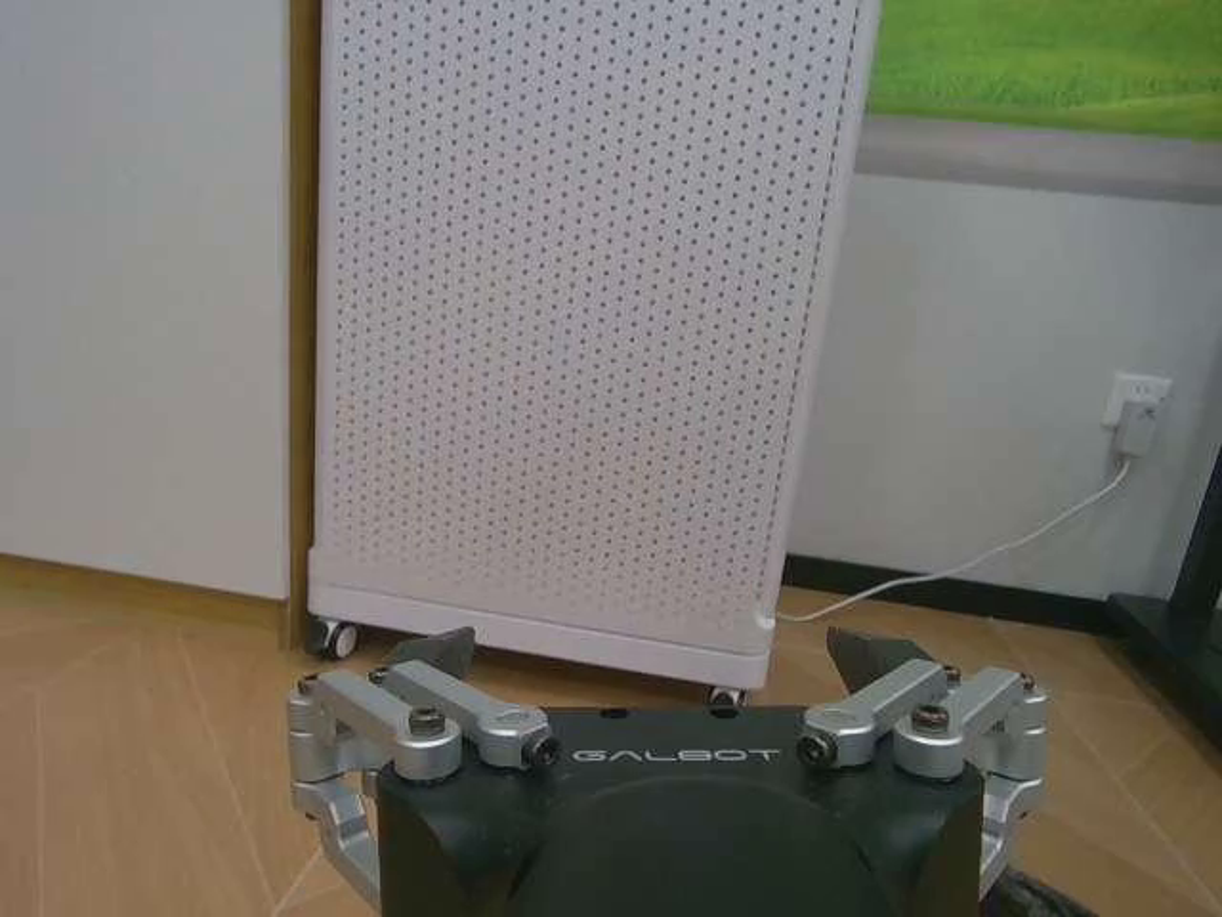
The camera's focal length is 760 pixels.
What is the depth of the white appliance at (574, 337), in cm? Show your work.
True size ~ 54.2 cm
Edges: (320, 331), (818, 344)
Size in pixels = sqrt((818 - 320)**2 + (344 - 331)**2) = 498 px
Distance from the camera = focal length * true size / size in pixels = 760 * 54.2 / 498 = 82.7 cm
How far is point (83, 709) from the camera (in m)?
0.79
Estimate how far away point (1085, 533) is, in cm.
124.4
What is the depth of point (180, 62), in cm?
77.5
